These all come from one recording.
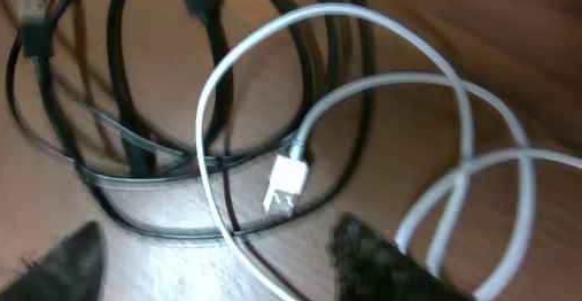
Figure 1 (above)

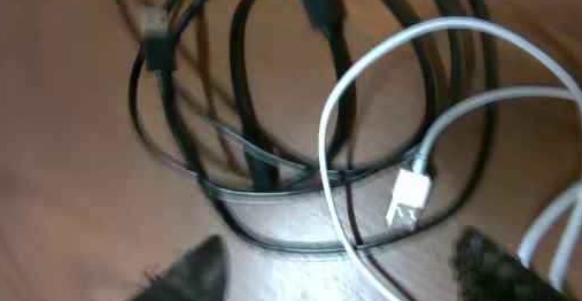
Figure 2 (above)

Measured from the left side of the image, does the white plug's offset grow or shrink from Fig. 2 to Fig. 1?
shrink
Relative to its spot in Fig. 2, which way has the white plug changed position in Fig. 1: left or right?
left
